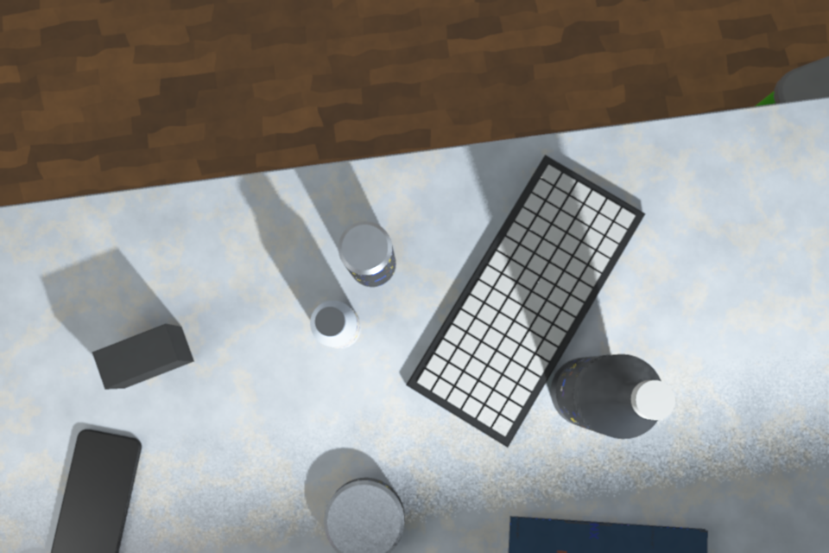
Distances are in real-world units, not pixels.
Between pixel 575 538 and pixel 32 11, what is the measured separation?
1687mm

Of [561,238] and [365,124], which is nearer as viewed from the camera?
[561,238]

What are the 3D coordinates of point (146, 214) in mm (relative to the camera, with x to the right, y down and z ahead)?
(-304, -70, 1010)

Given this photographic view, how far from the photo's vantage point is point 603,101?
1.944m

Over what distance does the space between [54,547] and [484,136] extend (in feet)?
4.151

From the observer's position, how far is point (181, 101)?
6.409ft

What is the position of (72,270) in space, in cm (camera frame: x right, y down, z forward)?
(-38.6, -0.7, 100.4)

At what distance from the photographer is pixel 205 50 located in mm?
1965

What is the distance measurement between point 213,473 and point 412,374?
244 mm

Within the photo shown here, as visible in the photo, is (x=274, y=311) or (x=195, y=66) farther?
(x=195, y=66)

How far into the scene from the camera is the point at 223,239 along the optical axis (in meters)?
1.006

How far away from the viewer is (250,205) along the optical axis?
1010mm

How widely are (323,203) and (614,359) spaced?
0.387 meters

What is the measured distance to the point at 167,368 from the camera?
3.131ft

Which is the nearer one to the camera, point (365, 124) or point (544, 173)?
point (544, 173)

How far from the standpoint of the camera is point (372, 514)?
3.074ft

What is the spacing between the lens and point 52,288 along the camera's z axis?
1002mm
